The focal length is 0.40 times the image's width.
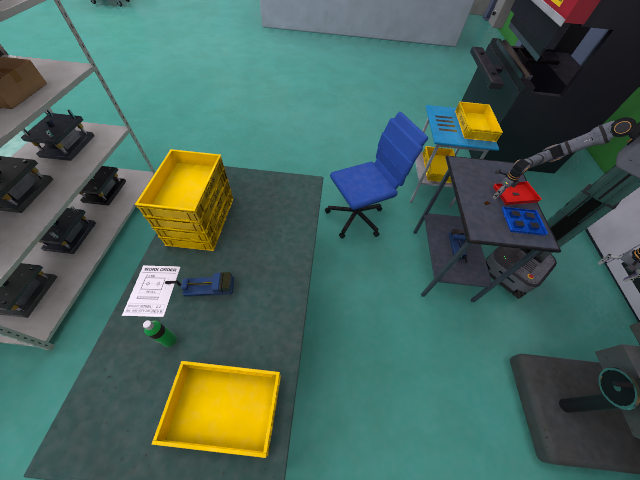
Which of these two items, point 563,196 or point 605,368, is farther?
point 563,196

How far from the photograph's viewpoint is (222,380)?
49.86 inches

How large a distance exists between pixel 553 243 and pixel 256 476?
1.963 metres

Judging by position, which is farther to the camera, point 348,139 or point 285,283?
point 348,139

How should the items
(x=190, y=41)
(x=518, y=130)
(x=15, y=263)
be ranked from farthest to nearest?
(x=190, y=41)
(x=518, y=130)
(x=15, y=263)

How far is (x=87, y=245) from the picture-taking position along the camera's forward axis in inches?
93.61

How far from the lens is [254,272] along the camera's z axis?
1.606 meters

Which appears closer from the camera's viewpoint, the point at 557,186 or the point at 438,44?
the point at 557,186

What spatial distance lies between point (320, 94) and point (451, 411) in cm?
422.6

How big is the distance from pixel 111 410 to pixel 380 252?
7.044ft

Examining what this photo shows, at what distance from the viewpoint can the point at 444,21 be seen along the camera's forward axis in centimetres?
524.1

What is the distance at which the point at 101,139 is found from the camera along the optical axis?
2377 millimetres

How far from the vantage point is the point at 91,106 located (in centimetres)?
372.0

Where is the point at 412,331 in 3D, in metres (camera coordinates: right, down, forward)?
(0.740, 0.732, 2.206)

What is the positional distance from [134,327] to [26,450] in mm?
1204

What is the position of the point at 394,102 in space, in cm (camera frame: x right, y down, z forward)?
(113.8, -210.0, 421.4)

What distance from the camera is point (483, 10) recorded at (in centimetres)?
672.5

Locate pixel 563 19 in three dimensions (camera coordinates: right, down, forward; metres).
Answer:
(1.974, -1.788, 2.237)

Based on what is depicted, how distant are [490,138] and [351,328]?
1.989 m

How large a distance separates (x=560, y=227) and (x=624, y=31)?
5.766 feet

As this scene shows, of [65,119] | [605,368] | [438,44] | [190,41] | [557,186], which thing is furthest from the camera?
[438,44]

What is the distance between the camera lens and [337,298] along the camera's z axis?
7.651 feet

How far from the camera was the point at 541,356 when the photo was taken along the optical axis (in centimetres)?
200.4
